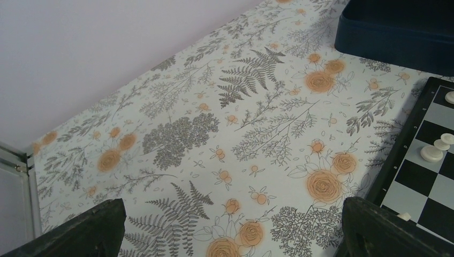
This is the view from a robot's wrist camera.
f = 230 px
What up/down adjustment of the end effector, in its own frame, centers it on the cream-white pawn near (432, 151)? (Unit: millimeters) 60 millimeters down
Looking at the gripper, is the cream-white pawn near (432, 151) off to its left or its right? right
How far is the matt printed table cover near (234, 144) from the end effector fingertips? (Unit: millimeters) 248 millimeters
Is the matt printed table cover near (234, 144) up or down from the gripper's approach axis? down
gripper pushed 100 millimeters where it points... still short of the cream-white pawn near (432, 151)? yes
